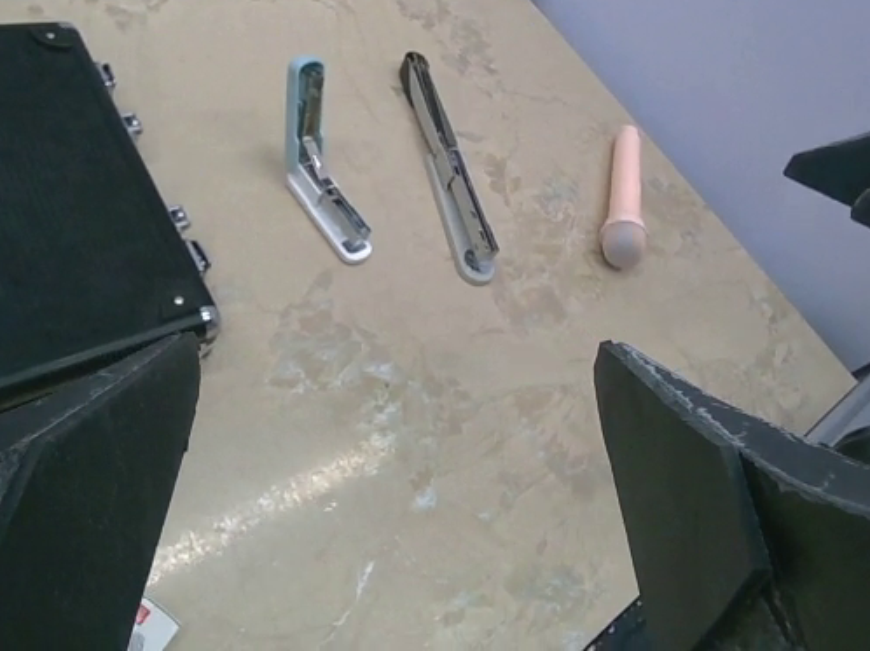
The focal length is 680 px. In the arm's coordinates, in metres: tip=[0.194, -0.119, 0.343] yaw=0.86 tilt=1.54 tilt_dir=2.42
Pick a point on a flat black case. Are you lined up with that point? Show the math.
Flat black case: at (4, 215)
Where the gripper would land, going straight down: (199, 630)
Error right in the image ~ -0.171 m
Error up in the image ~ 0.205 m
Image right, in the arm's axes = (cos(yaw), sin(yaw)) = (cos(0.86), sin(0.86)) = (0.652, 0.758)
Image up, in the arm's axes = (-sin(yaw), cos(yaw)) = (-0.758, 0.652)
Move = error right * image right + error up * image up = -0.171 * (0.652, 0.758) + 0.205 * (-0.758, 0.652) = (-0.267, 0.004) m
Target = tip + move = (0.194, -0.119) + (-0.267, 0.004) = (-0.073, -0.115) m
Length of the move = sqrt((-0.267)**2 + 0.004**2) = 0.267 m
Lined up (within 0.02 m)? 0.267 >= 0.02, so no
